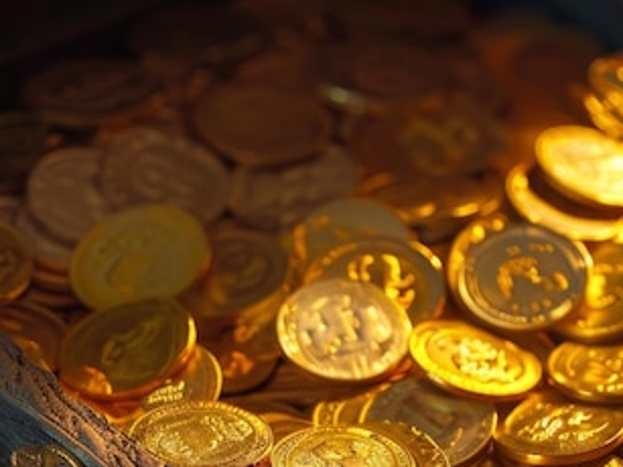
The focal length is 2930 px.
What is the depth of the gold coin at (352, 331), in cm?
65.3
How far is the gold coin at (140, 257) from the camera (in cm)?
67.9
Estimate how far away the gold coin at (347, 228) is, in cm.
69.1
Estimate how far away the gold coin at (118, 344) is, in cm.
65.0
